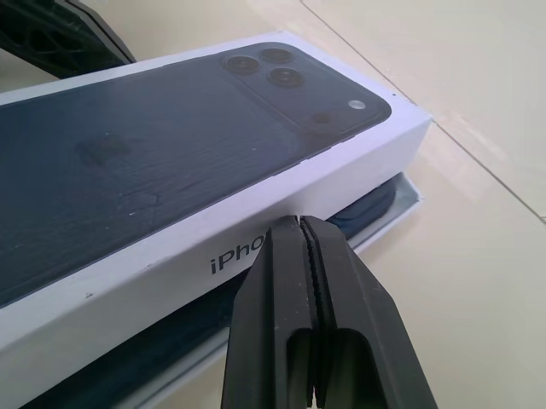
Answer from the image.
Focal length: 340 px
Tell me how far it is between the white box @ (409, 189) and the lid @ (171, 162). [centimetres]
10.5 centimetres
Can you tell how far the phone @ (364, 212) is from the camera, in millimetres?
134 millimetres or so.
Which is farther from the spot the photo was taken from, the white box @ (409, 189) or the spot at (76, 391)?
Farther: the white box @ (409, 189)
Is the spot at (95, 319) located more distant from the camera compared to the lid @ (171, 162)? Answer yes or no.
No.
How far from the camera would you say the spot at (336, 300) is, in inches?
Looks like 2.4 inches.
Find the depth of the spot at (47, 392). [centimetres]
8.4 centimetres or so.
